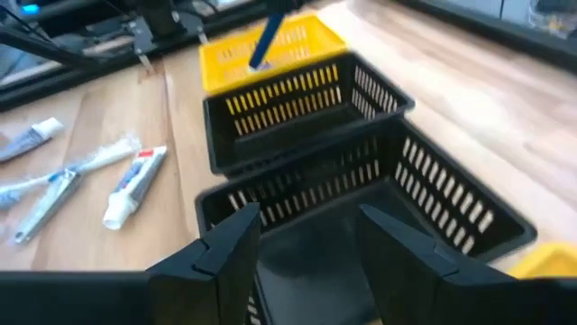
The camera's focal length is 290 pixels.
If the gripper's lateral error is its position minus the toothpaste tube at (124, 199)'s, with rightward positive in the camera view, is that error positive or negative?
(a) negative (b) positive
b
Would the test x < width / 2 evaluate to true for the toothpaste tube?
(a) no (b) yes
b
